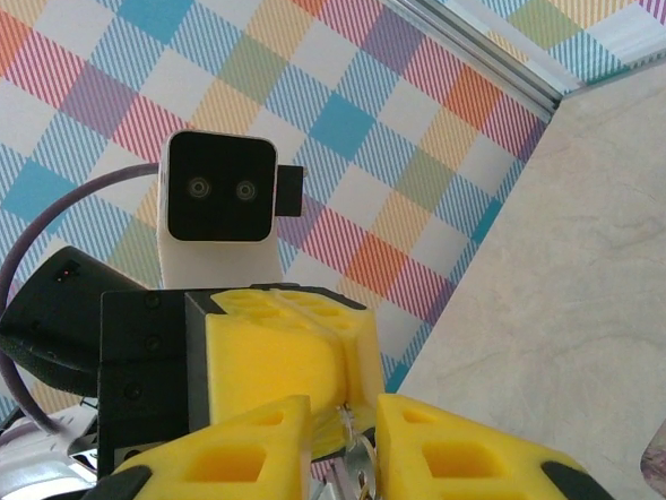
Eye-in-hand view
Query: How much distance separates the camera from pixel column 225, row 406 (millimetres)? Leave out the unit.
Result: 107
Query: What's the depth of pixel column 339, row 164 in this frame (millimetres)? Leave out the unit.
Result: 762
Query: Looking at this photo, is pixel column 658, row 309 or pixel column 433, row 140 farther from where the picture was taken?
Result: pixel column 433, row 140
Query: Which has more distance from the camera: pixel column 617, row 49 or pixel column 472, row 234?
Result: pixel column 472, row 234
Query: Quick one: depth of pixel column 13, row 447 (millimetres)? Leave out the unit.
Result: 356
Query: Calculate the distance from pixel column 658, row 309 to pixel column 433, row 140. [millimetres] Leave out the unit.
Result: 483
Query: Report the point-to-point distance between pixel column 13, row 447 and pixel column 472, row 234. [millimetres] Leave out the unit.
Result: 714
